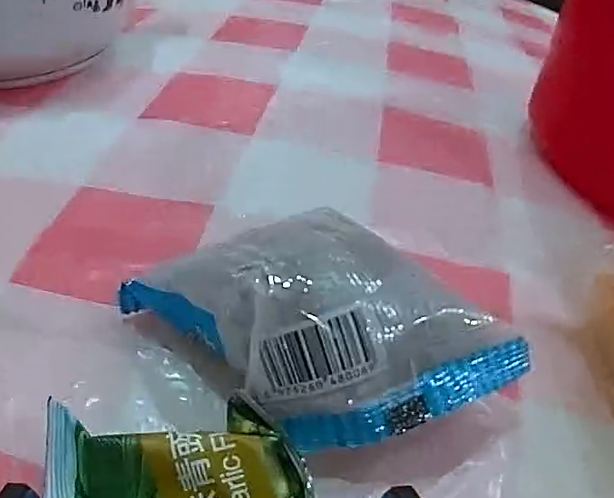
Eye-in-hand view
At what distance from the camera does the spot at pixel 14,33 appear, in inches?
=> 9.0 in from the camera.
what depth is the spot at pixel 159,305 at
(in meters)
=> I'd estimate 0.141 m.
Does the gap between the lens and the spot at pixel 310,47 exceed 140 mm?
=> Yes
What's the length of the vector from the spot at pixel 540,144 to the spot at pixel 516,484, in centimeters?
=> 19.7 cm or so.
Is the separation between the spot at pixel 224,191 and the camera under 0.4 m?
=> Yes
